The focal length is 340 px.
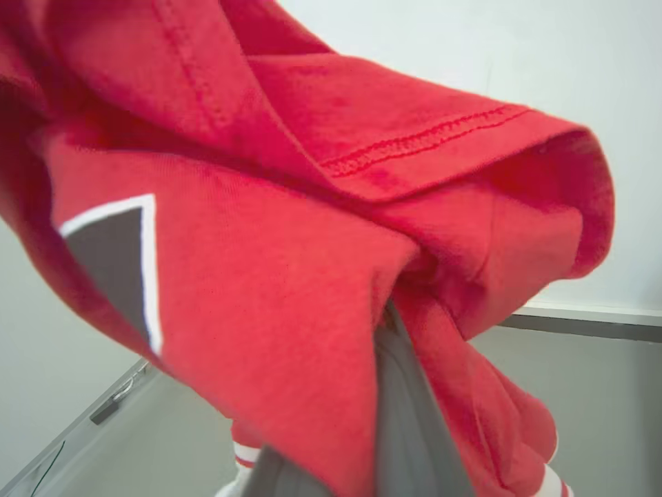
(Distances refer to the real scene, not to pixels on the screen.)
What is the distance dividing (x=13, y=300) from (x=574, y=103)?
914 mm

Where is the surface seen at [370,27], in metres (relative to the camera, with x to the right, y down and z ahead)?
(0.055, -0.311, 0.460)

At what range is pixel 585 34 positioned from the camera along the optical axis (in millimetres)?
334

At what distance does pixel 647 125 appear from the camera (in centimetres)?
34.3

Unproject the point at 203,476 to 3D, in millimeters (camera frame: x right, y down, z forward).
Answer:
(-225, 405, 610)

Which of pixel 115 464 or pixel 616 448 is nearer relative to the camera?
pixel 616 448

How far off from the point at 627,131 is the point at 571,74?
0.099 metres

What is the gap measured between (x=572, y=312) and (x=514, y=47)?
43.4 centimetres

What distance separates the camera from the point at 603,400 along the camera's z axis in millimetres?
470

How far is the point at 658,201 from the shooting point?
376 millimetres

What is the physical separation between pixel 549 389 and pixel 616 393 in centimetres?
9.8

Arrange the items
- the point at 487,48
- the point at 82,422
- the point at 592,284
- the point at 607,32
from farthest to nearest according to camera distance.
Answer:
the point at 82,422 > the point at 592,284 > the point at 487,48 > the point at 607,32

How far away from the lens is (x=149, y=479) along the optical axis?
2.097 feet

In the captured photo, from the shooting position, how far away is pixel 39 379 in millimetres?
603

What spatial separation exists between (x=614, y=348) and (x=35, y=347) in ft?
3.296

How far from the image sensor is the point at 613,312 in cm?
49.0

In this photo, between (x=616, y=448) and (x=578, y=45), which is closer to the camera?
(x=578, y=45)

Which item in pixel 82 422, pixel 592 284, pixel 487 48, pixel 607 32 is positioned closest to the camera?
pixel 607 32

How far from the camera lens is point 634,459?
0.399 m

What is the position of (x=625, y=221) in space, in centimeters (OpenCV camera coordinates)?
(40.7, -3.7, 41.1)

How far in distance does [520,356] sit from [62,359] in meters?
0.834

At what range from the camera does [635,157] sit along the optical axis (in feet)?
1.205

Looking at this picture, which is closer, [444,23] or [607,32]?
[607,32]
